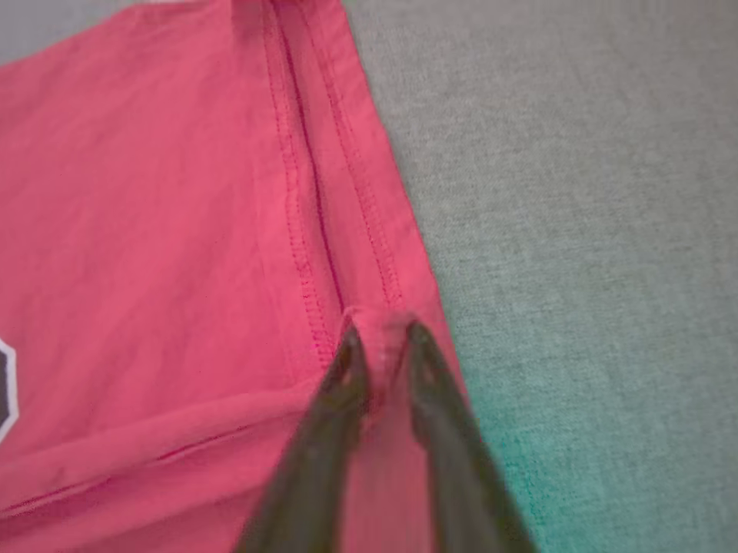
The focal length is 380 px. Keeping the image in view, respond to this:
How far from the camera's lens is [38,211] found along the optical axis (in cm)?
14.8

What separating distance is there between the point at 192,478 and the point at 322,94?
0.140 meters

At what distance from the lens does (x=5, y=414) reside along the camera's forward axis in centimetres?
12.1

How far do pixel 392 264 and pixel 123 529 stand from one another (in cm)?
11.0

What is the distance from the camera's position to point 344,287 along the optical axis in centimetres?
12.4

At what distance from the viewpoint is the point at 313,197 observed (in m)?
0.134

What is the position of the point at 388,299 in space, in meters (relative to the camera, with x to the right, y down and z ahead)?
(0.006, 0.008, 0.120)

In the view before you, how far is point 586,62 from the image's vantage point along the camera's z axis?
0.151 meters

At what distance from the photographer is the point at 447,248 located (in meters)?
0.129

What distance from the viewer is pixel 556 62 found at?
0.151 metres

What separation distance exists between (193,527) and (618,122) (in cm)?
19.6

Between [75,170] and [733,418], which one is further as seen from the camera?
[75,170]

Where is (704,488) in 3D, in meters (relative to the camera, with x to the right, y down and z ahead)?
(0.101, 0.063, 0.102)

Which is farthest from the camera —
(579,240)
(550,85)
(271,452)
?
(550,85)

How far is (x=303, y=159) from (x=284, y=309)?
0.056 metres

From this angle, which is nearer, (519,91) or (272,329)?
(272,329)

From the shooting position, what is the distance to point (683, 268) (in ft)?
0.398

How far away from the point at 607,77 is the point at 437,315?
118mm

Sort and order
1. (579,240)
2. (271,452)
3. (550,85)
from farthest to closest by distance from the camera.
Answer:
(550,85)
(579,240)
(271,452)

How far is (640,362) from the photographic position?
113mm

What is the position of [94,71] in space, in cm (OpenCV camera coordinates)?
(-11.8, -8.8, 16.9)

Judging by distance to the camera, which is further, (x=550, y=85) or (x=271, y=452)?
(x=550, y=85)

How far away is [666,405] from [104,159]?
21.7 centimetres
